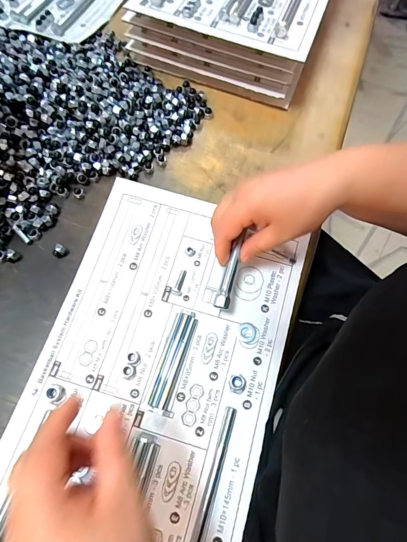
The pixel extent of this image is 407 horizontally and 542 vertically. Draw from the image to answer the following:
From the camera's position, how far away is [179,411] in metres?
0.33

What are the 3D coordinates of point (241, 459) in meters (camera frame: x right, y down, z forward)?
(0.036, 0.177, 0.314)

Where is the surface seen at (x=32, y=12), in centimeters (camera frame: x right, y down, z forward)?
(-27.4, -41.2, 53.2)

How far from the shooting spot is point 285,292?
0.37 metres

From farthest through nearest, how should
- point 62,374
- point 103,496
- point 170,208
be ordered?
1. point 170,208
2. point 62,374
3. point 103,496

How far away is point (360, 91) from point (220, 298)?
1.61m

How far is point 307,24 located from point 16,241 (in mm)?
468

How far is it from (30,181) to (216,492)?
1.283 ft

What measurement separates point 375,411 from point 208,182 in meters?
0.33

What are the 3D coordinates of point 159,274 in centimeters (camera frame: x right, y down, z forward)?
(-4.9, 0.4, 37.3)

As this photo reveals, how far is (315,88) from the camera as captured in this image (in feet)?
1.66

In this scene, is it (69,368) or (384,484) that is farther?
(69,368)

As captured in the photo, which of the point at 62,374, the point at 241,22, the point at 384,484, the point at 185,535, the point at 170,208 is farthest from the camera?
the point at 241,22

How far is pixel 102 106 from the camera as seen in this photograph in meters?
0.42

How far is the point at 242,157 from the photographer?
44.9cm

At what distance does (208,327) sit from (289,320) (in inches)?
3.48

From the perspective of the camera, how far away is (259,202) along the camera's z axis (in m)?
0.29

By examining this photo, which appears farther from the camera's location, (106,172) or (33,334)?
(106,172)

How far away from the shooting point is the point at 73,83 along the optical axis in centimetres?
41.7

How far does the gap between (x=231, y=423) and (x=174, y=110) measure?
15.45 inches

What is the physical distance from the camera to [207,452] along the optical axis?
1.043 feet

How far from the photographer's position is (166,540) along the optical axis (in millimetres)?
292

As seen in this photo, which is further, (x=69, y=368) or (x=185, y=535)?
(x=69, y=368)
